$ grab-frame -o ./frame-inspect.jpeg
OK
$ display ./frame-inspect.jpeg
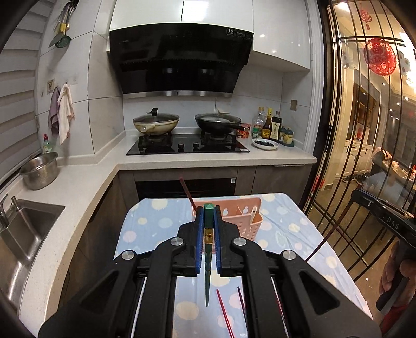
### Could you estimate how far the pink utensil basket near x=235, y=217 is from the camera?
~349 millimetres.

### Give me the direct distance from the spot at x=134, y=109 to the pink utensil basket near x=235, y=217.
~1231 millimetres.

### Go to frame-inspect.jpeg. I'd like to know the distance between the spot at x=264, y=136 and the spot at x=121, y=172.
~1114 millimetres.

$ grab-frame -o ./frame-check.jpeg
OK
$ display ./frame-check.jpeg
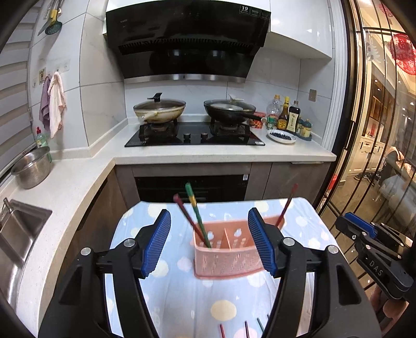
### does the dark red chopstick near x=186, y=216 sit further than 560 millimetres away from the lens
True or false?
False.

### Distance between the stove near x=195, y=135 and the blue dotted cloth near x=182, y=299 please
~803 millimetres.

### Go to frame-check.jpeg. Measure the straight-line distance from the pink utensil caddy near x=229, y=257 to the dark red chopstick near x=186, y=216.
~110 millimetres.

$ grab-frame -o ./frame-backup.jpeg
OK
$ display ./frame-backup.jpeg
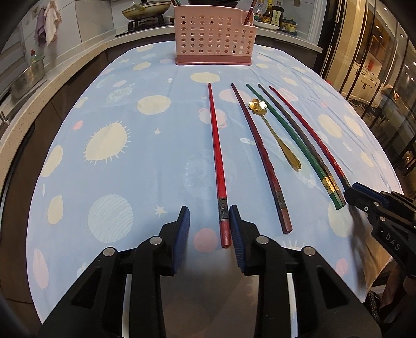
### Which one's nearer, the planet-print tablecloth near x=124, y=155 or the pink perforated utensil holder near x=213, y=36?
The planet-print tablecloth.

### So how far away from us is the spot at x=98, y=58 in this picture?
~464 millimetres.

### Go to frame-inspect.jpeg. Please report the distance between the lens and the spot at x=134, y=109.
~1178 millimetres.

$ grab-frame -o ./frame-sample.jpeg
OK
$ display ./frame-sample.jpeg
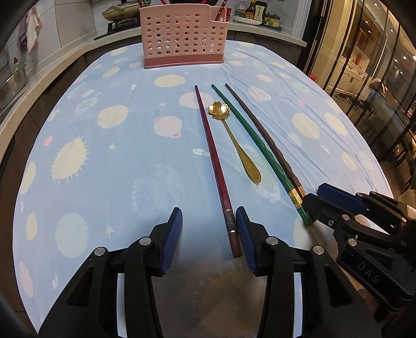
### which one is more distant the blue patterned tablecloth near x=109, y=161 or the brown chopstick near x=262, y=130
The brown chopstick.

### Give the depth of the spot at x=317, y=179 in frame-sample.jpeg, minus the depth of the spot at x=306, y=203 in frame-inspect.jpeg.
-1042 millimetres.

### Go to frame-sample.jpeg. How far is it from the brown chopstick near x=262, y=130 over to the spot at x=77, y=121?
~274 millimetres.

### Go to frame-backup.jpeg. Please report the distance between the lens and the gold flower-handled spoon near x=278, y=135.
~182 millimetres.

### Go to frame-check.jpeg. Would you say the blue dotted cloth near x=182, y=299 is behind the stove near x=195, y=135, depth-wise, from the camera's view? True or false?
False.

